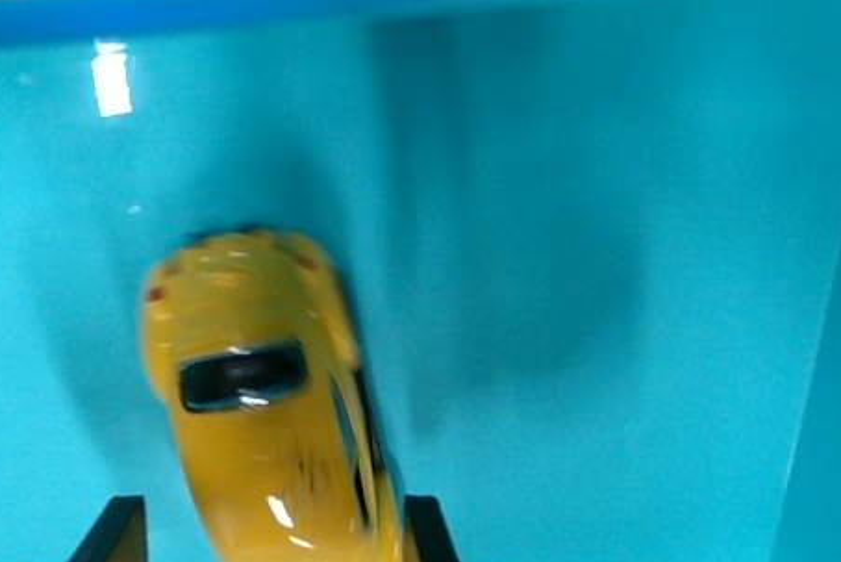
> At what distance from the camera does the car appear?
It's 15.2 cm away.
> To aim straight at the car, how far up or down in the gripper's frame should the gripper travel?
Roughly 2.5 cm up.
